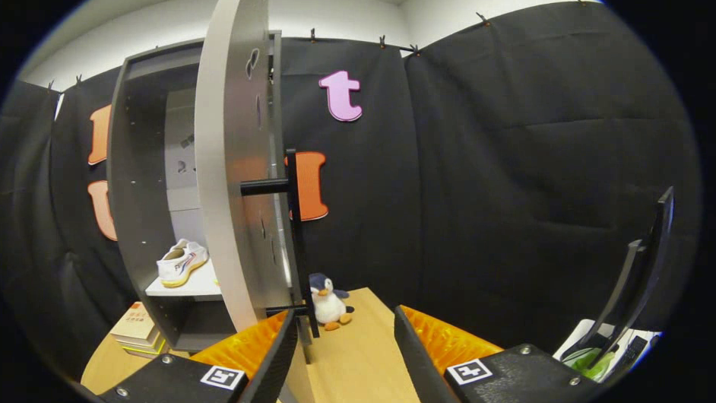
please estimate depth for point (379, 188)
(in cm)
120.5 centimeters
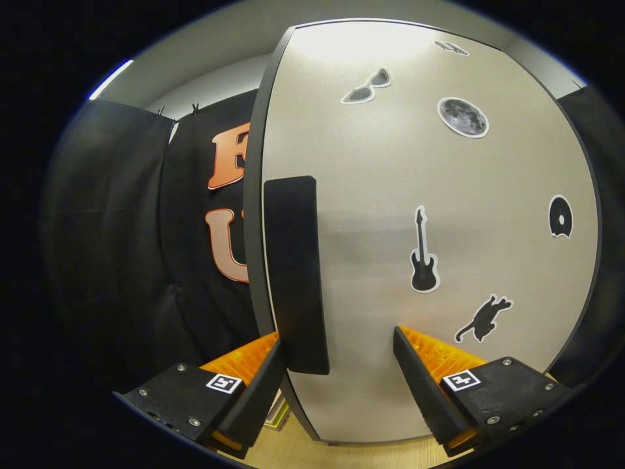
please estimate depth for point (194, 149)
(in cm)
81.6 centimeters
